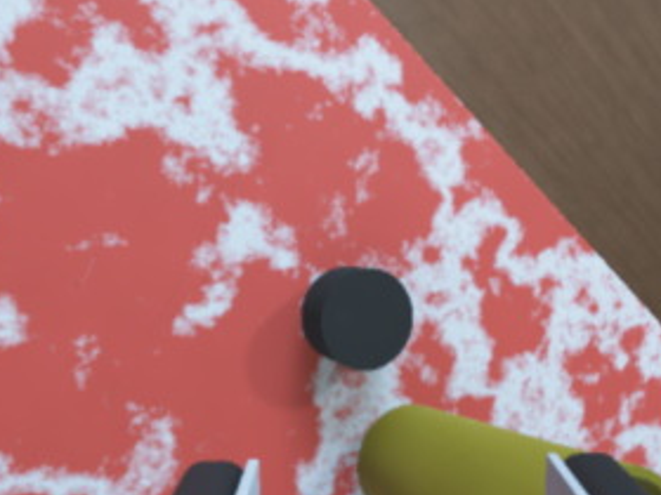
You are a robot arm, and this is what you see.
(1) Find the distance between the cap at (357, 317) and the camera. In mm, please. Digits only.
Solution: 210
(2) What's the depth of the surface at (494, 15) in this frame? In mm, please. Digits only.
Solution: 1200
(3) Estimate the distance from the camera to the surface at (454, 451). In mm, please. Digits only.
Solution: 183
(4) Depth of the surface at (324, 274) from the viewer? In mm, please. Digits only.
Solution: 225
(5) The surface at (166, 175) or the surface at (619, 175), farther from camera?
Solution: surface at (619, 175)
(6) I need to know which is nearer the camera, the surface at (603, 401) or the surface at (227, 366).
Solution: surface at (227, 366)
(7) If I drew a straight line from the cap at (357, 317) to the surface at (166, 175), how long would it be? In mm, please. Digits only.
Solution: 89
